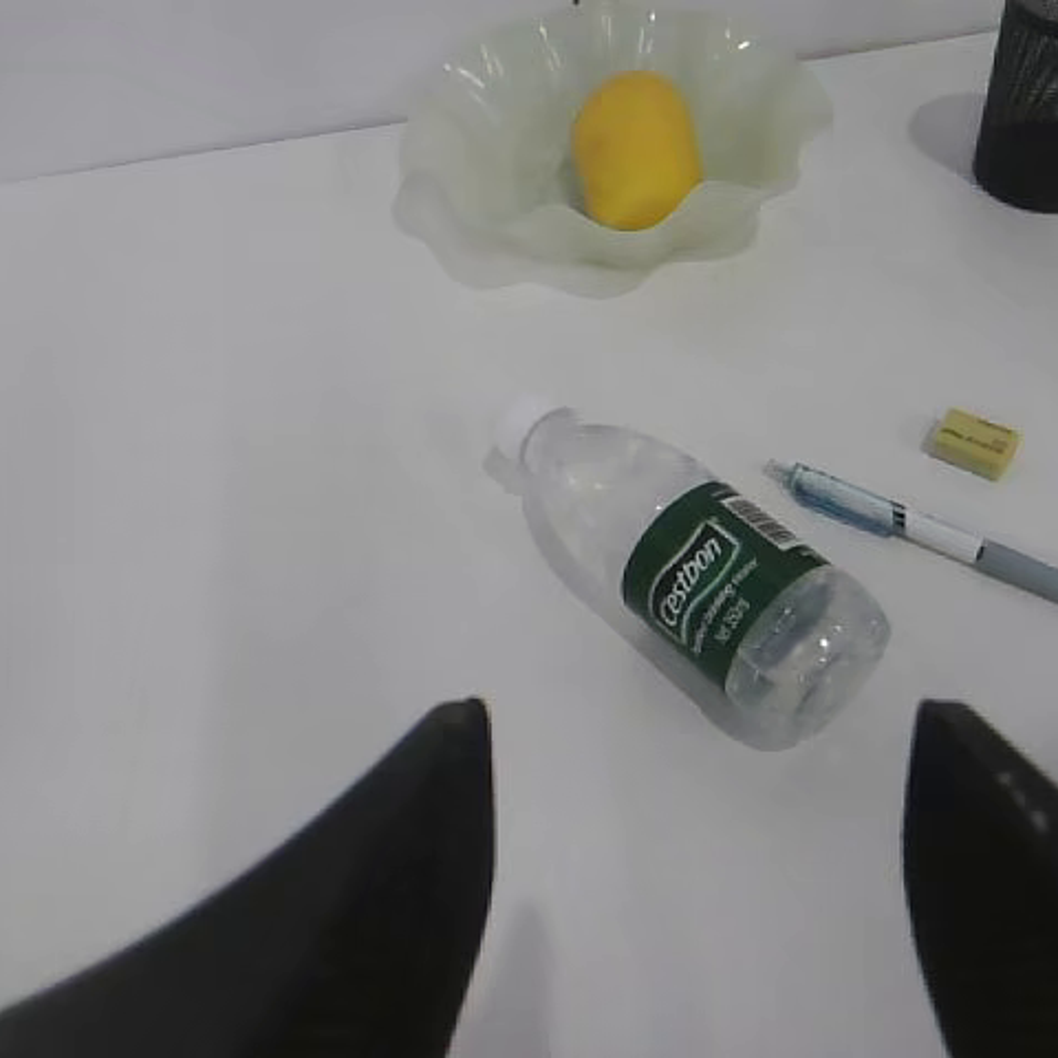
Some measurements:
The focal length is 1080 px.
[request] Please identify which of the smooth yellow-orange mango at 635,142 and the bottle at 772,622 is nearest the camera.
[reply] the bottle
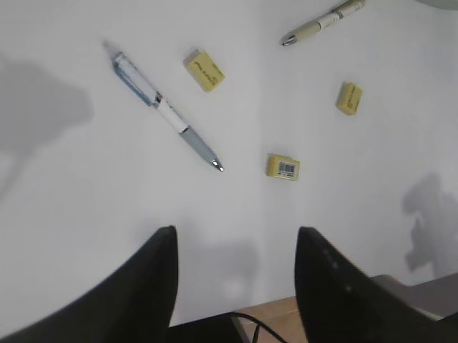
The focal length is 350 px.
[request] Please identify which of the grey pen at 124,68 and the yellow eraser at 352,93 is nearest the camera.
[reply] the grey pen
